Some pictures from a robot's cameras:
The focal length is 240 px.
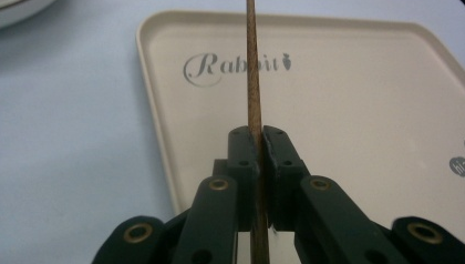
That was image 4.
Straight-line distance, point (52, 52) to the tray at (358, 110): 9.5 inches.
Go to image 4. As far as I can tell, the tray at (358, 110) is 8.6 inches from the camera.
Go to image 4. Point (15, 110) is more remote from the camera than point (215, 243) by 3.2 inches.
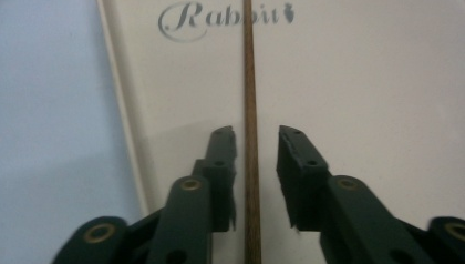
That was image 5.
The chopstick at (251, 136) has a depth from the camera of 5.1 inches.
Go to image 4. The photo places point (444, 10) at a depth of 15.9 inches.
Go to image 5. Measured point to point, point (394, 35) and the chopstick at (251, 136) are 6.8 inches apart.
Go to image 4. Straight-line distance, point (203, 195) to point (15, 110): 5.2 inches.
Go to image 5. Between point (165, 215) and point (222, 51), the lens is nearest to point (165, 215).
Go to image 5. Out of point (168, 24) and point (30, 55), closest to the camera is point (30, 55).
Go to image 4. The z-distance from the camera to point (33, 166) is 4.8 inches.
